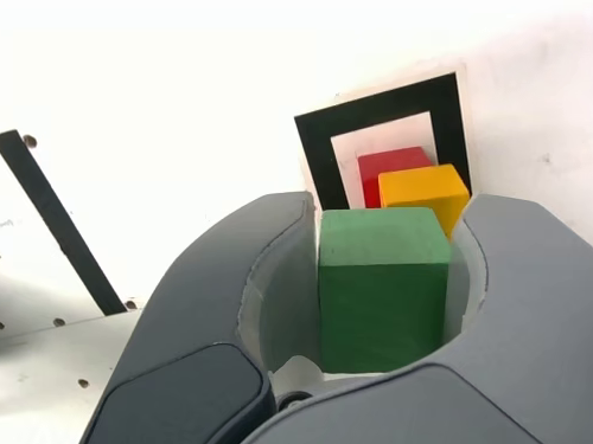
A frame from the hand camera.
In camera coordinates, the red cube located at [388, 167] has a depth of 27 cm.
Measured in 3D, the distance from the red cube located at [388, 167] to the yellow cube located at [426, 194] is 5 cm.
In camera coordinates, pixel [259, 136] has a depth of 29 cm.
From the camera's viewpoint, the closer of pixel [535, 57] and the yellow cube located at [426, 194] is the yellow cube located at [426, 194].
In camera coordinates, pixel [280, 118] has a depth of 29 cm.
